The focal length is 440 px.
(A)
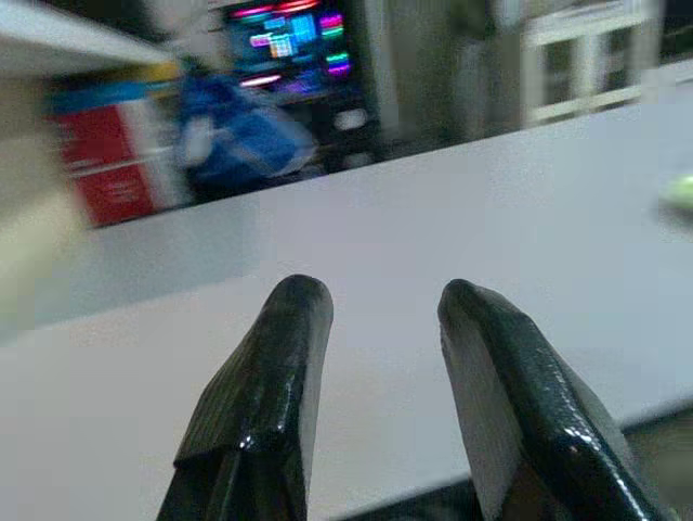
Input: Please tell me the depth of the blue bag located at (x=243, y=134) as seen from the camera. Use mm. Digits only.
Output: 884
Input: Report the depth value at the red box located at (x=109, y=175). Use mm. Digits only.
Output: 810
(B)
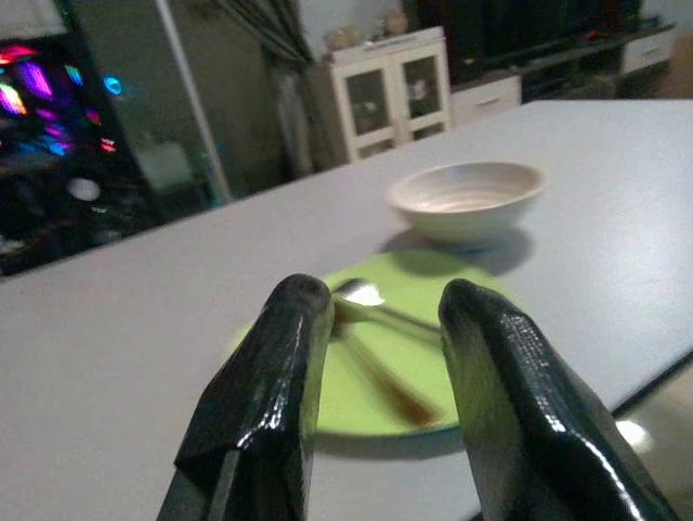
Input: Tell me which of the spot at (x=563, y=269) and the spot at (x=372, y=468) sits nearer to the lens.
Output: spot at (x=372, y=468)
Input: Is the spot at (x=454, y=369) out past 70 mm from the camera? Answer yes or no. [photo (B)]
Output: yes
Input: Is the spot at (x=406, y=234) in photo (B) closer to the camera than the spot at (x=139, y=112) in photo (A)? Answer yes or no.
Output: yes
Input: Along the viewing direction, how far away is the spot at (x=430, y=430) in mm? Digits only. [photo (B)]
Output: 236
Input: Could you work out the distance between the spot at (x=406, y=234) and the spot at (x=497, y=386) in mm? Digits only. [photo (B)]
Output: 439
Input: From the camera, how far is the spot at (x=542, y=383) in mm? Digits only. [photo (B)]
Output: 63
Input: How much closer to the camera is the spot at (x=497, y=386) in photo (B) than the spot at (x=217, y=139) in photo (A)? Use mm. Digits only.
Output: 796
